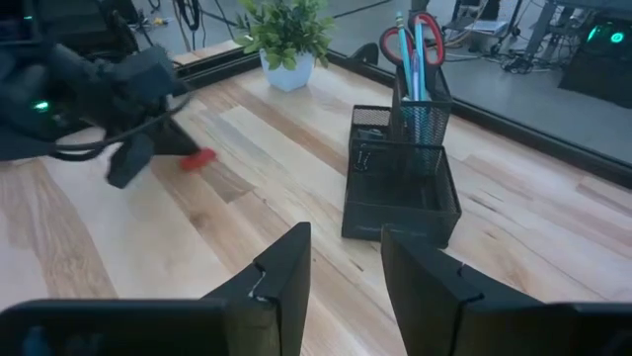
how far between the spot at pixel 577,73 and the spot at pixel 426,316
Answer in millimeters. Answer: 2918
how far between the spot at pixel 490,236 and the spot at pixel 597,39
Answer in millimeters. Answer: 2625
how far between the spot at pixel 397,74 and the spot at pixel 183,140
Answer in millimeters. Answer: 279
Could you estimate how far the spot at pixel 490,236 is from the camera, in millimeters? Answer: 328
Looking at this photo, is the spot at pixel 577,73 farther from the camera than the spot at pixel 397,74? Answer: Yes.
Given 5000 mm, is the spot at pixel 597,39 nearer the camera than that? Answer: Yes.
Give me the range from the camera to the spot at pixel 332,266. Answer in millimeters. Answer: 305
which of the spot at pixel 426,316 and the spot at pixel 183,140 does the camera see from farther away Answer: spot at pixel 183,140
